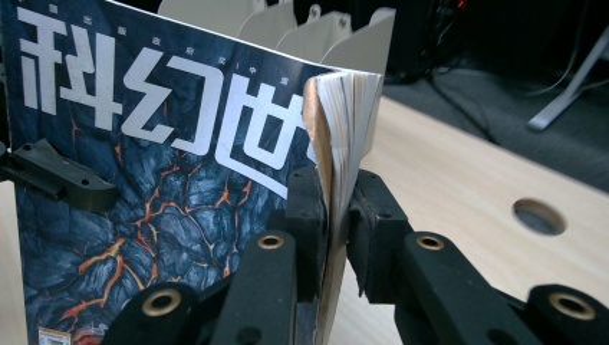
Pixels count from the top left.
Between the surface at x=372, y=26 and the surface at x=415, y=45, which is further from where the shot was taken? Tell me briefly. I think the surface at x=415, y=45.
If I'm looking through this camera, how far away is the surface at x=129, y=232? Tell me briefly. About 17.2 centimetres from the camera.
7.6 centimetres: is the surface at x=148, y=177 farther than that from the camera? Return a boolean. True
